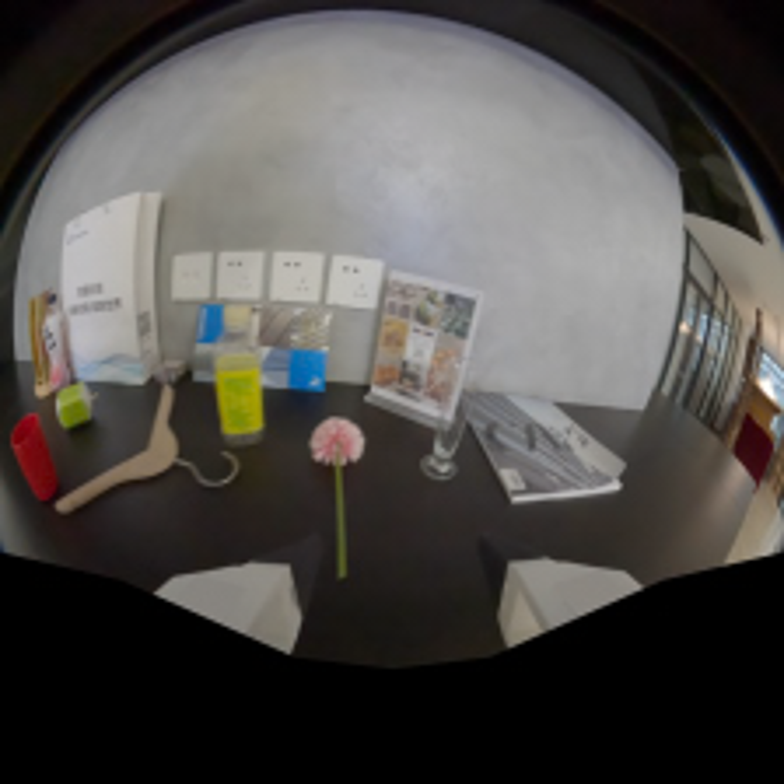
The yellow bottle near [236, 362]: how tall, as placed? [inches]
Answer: 4.5 inches
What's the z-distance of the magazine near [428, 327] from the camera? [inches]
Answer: 17.6 inches
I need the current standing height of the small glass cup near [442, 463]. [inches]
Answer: 3.1 inches
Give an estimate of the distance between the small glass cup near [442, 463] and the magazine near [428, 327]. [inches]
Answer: 7.9 inches
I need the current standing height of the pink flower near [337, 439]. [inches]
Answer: 1.6 inches
